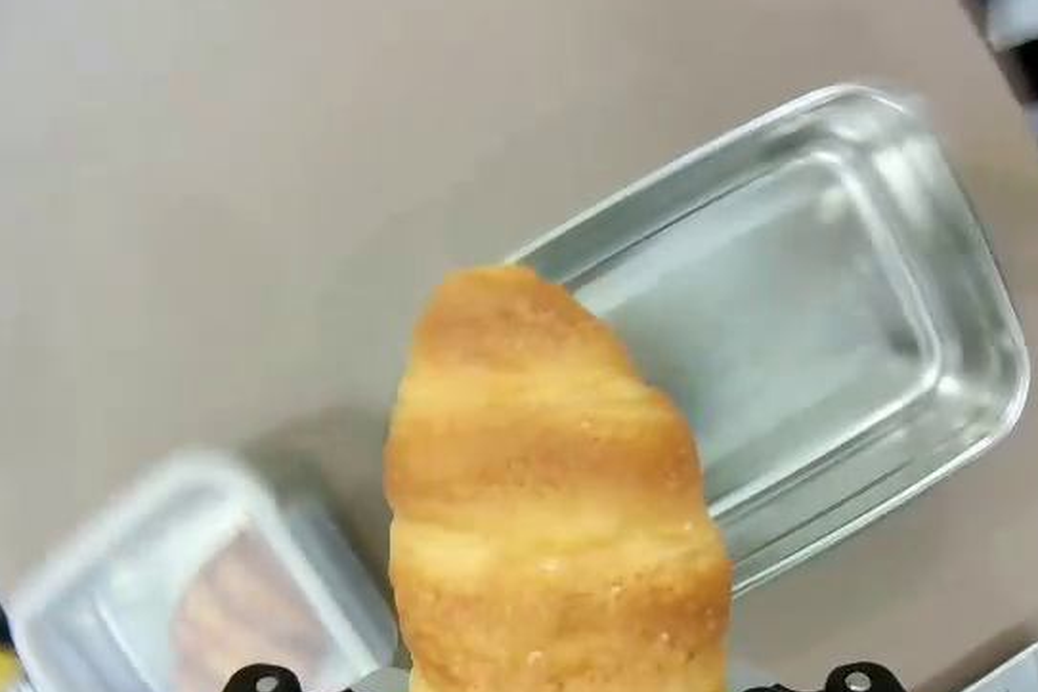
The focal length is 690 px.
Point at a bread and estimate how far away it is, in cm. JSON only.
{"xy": [559, 561], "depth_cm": 8.5}
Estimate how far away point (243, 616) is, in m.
0.255
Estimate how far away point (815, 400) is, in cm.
25.3
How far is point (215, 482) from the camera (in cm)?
22.1
